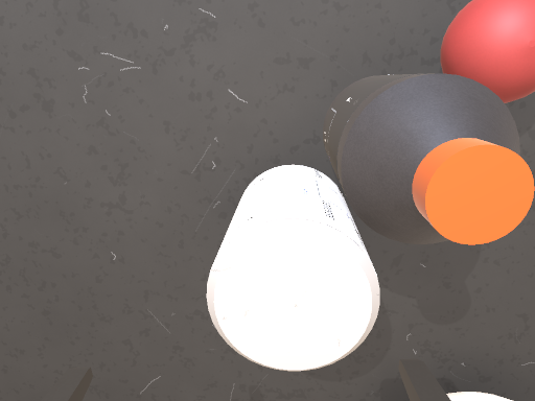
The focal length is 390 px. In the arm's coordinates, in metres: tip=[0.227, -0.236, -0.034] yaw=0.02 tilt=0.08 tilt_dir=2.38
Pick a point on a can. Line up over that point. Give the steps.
Can: pixel (293, 274)
Spot straight below the gripper: (256, 297)
Gap right in the image ≈ 0.015 m
Gap up in the image ≈ 0.011 m
Image right, in the arm's axes = (cos(yaw), sin(yaw)) = (cos(0.02), sin(0.02)) = (1.000, 0.020)
Image up, in the arm's axes = (-sin(yaw), cos(yaw)) = (-0.020, 1.000)
Move = gap right × image right + gap up × image up = 0.015 × (1.000, 0.020) + 0.011 × (-0.020, 1.000) = (0.015, 0.011) m
New position = tip + move = (0.227, -0.236) + (0.015, 0.011) = (0.242, -0.225) m
Length of the move = √(0.015² + 0.011²) = 0.019 m
Lined up to begin with (within 0.02 m)? 0.019 < 0.02, so yes
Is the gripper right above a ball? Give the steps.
Ball: pixel (493, 46)
Spot straight below the gripper: (256, 297)
Gap right in the image ≈ 0.109 m
Gap up in the image ≈ 0.097 m
Image right, in the arm's axes = (cos(yaw), sin(yaw)) = (cos(0.02), sin(0.02)) = (1.000, 0.020)
Image up, in the arm's axes = (-sin(yaw), cos(yaw)) = (-0.020, 1.000)
Move = gap right × image right + gap up × image up = 0.109 × (1.000, 0.020) + 0.097 × (-0.020, 1.000) = (0.107, 0.099) m
New position = tip + move = (0.227, -0.236) + (0.107, 0.099) = (0.334, -0.137) m
Length of the move = √(0.107² + 0.099²) = 0.146 m
Lined up (within 0.02 m)? 0.146 ≥ 0.02, so no
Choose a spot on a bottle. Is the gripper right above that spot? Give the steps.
Bottle: pixel (426, 160)
Spot straight below the gripper: (256, 297)
Gap right in the image ≈ 0.056 m
Gap up in the image ≈ 0.061 m
Image right, in the arm's axes = (cos(yaw), sin(yaw)) = (cos(0.02), sin(0.02)) = (1.000, 0.020)
Image up, in the arm's axes = (-sin(yaw), cos(yaw)) = (-0.020, 1.000)
Move = gap right × image right + gap up × image up = 0.056 × (1.000, 0.020) + 0.061 × (-0.020, 1.000) = (0.055, 0.062) m
New position = tip + move = (0.227, -0.236) + (0.055, 0.062) = (0.282, -0.174) m
Length of the move = √(0.055² + 0.062²) = 0.083 m
Lined up (within 0.02 m)? 0.083 ≥ 0.02, so no
